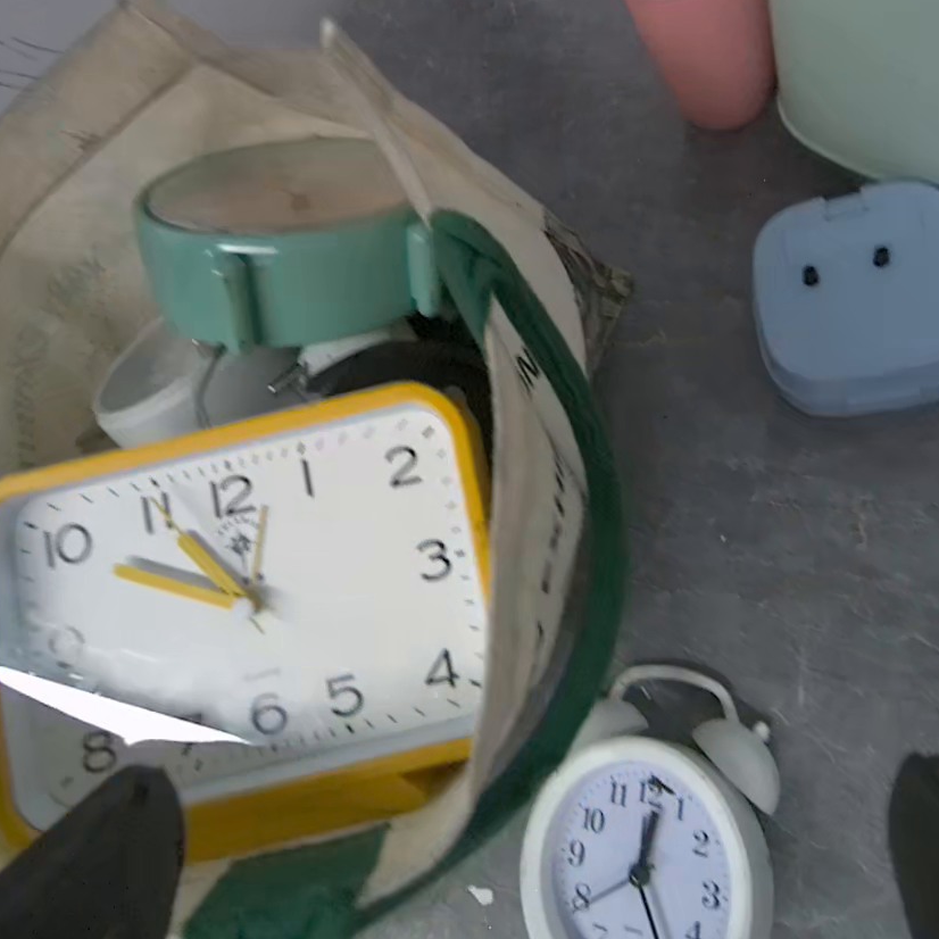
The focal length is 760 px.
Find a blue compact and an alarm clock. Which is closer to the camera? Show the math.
Blue compact: at (870, 312), depth ≈ 32.3 cm
Alarm clock: at (241, 576), depth ≈ 22.1 cm
Compare the depths: 22.1 < 32.3
Closer to the camera: alarm clock
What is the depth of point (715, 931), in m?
0.263
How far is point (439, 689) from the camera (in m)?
0.216
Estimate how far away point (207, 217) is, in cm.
27.1
